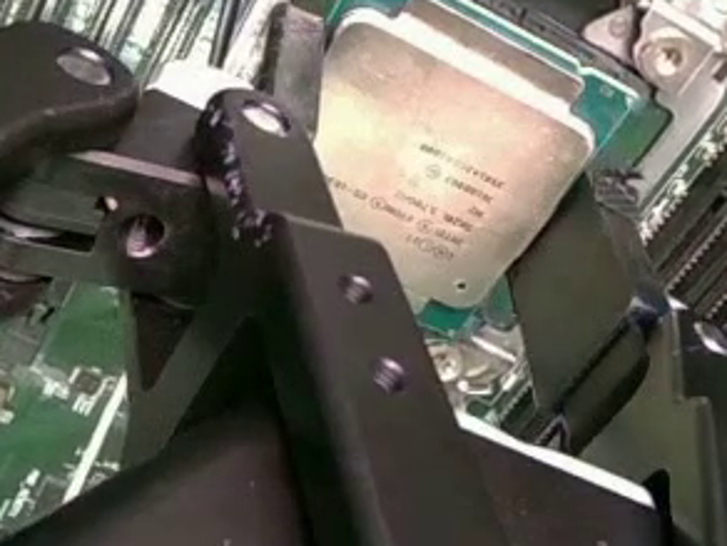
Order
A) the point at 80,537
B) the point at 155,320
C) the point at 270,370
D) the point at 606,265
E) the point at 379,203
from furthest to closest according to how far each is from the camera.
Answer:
the point at 379,203
the point at 606,265
the point at 155,320
the point at 270,370
the point at 80,537

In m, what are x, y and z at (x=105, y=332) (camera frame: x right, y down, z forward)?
(-0.050, 0.011, 0.195)

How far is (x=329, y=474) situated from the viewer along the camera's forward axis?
0.236ft

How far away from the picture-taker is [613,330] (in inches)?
5.02

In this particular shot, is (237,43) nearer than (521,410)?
Yes

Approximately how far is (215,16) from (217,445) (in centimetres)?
9.9

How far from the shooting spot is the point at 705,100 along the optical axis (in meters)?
0.163

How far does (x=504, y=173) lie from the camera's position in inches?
5.96

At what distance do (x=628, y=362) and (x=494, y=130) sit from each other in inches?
1.72

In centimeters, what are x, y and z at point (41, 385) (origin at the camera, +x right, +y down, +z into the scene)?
(-6.6, 2.3, 20.3)

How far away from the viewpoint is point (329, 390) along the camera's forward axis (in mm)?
76

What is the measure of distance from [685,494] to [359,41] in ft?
0.254

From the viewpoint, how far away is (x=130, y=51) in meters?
0.161

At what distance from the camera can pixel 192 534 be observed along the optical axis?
0.224 ft

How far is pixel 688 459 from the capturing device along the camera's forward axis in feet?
0.323

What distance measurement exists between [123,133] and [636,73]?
0.090m

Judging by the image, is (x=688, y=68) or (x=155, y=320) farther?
(x=688, y=68)

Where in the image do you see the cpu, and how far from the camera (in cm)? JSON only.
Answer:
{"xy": [454, 150], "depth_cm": 15.1}
